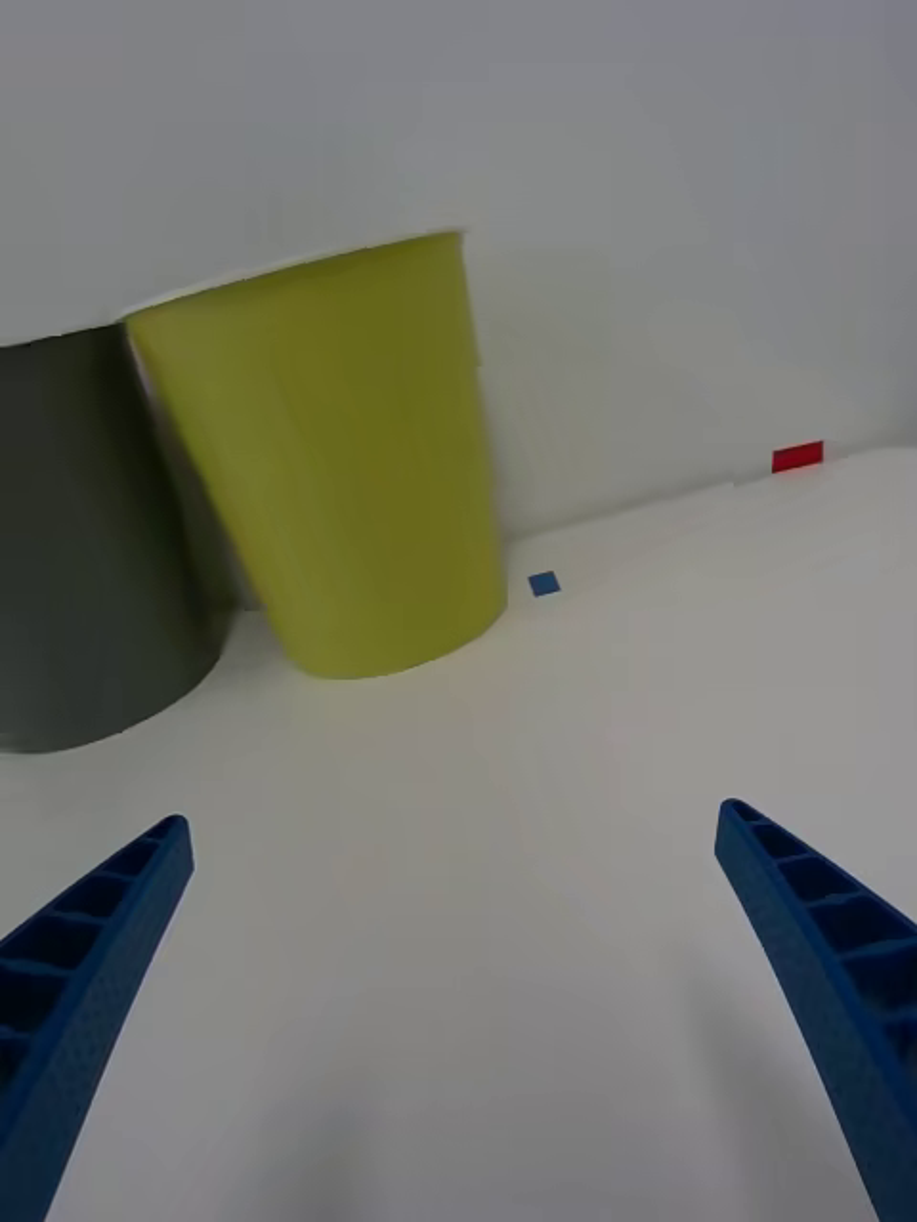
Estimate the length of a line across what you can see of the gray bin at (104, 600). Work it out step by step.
Physical size ≈ 24.1 cm
Edges: (112, 329), (112, 734)
Apparent size = 734 - 329 = 405 px
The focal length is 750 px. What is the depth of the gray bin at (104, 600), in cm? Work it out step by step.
Depth = focal length · physical size / apparent size = 750 · 24.1 / 405 = 44.6 cm
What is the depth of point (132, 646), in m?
0.456
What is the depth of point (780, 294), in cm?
55.8
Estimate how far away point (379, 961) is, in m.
0.261
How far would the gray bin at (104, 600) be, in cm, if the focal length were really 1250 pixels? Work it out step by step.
Depth = focal length · physical size / apparent size = 1250 · 24.1 / 405 = 74.4 cm
